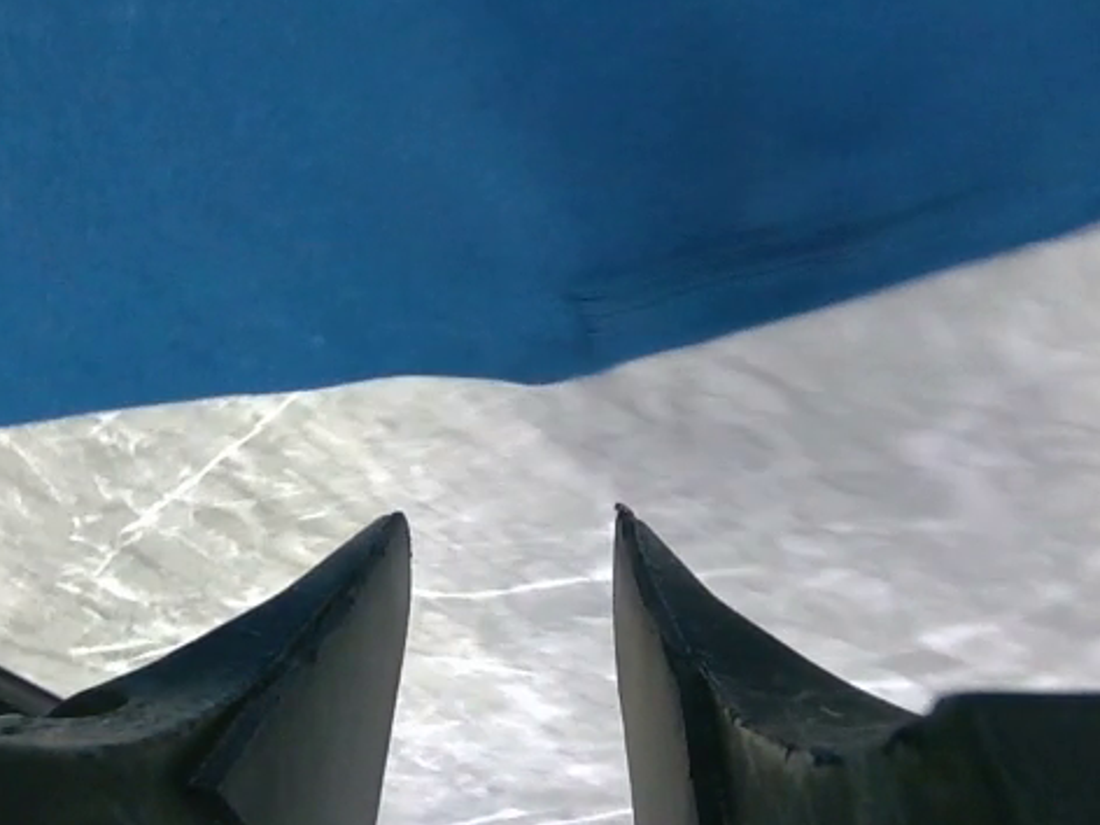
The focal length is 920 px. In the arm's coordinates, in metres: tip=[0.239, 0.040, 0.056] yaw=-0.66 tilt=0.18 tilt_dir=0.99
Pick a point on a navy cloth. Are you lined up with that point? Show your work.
Navy cloth: pixel (136, 136)
Where the gripper would land: (519, 382)
Error right in the picture ≈ -0.060 m
Error up in the picture ≈ 0.052 m
Picture right, in the arm's axes = (cos(yaw), sin(yaw)) = (cos(-0.66), sin(-0.66)) = (0.790, -0.613)
Picture up, in the arm's axes = (-sin(yaw), cos(yaw)) = (0.613, 0.790)
Move = error right * picture right + error up * picture up = -0.060 * (0.790, -0.613) + 0.052 * (0.613, 0.790) = (-0.016, 0.078) m
Goal = tip + move = (0.239, 0.040) + (-0.016, 0.078) = (0.223, 0.118) m
Distance to move = sqrt((-0.016)^2 + 0.078^2) = 0.080 m
Lined up (within 0.02 m)? 0.080 >= 0.02, so no
